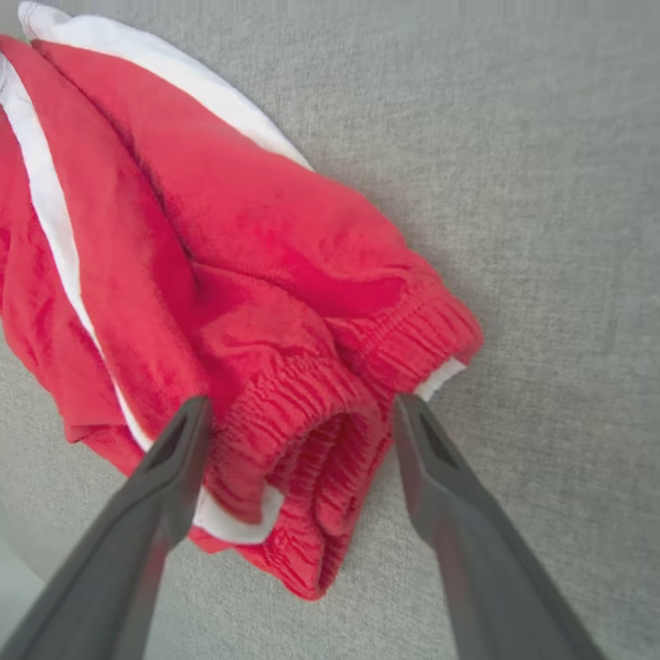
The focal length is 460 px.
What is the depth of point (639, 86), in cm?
10.5
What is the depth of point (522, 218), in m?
0.118
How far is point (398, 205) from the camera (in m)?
0.136
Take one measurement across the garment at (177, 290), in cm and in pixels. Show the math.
Real size ≈ 13.9 cm
Opposite edges: (65, 428), (293, 149)
Size in pixels = √((293 - 65)² + (428 - 149)²) = 360 px
